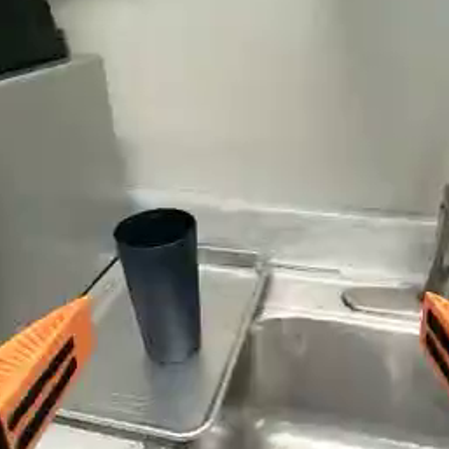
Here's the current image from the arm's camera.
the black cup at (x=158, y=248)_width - 0.073 metres
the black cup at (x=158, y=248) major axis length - 0.176 metres
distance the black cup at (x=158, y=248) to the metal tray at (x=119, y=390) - 0.172 metres
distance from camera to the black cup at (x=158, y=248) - 0.410 metres
